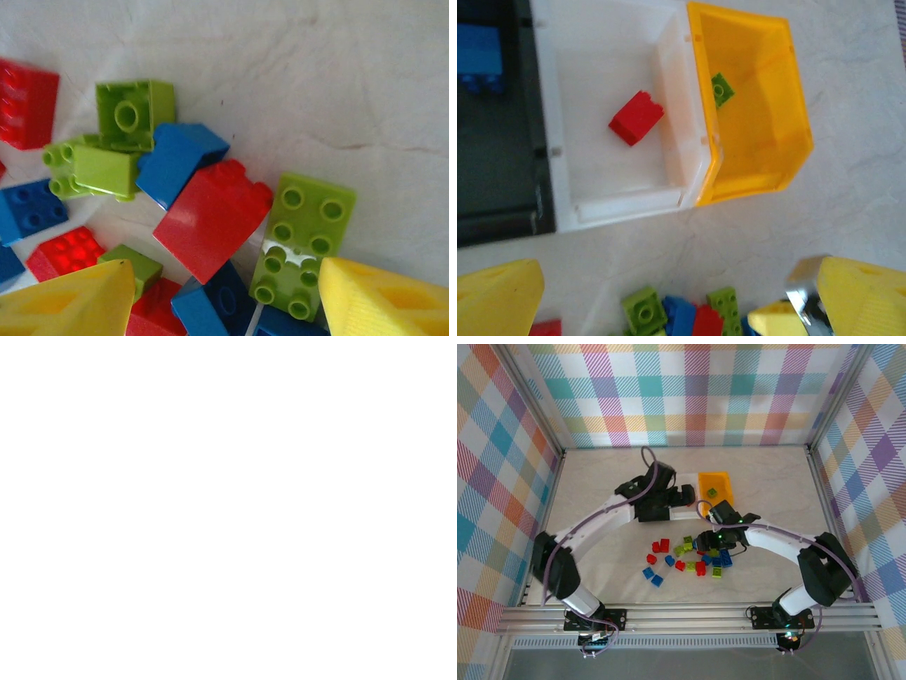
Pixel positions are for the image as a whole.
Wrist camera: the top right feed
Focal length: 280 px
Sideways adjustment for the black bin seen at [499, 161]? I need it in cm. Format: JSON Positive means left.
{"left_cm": 15.1}
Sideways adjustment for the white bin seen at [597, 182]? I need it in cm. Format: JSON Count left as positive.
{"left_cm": 7.6}
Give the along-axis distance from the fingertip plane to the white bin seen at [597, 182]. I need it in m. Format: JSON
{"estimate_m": 0.162}
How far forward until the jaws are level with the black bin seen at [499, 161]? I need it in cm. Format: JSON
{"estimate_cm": 14.4}
